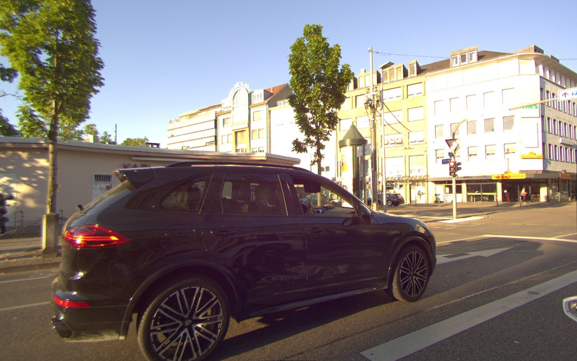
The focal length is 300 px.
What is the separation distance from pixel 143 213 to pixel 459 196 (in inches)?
1627

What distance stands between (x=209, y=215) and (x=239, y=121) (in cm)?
5630

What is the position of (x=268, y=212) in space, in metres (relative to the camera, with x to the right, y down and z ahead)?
(-0.22, 0.29, 2.96)

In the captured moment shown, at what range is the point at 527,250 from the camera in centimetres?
708

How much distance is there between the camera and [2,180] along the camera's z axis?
13.8 m

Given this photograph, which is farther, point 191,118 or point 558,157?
point 191,118

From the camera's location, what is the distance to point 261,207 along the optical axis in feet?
10.2

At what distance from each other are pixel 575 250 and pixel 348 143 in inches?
443

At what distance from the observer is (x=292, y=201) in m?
4.34

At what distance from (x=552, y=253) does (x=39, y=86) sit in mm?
12613

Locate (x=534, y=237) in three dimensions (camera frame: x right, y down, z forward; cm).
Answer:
(723, 156, 878)

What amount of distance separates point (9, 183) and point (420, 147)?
40.2m

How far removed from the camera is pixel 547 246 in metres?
7.58

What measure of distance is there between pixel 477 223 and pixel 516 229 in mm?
2473

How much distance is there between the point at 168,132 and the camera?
71098mm

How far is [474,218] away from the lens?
16.1 meters

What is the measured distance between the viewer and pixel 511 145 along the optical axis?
34.2 metres

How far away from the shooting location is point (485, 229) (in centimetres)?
1106

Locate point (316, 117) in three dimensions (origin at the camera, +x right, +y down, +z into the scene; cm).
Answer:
(104, -250, 1177)

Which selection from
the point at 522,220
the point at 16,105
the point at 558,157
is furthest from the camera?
the point at 558,157

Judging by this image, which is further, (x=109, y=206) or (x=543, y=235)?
(x=543, y=235)

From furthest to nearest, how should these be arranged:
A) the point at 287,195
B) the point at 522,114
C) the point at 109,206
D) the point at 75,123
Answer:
the point at 522,114 → the point at 75,123 → the point at 287,195 → the point at 109,206

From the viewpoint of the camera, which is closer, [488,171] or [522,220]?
[522,220]
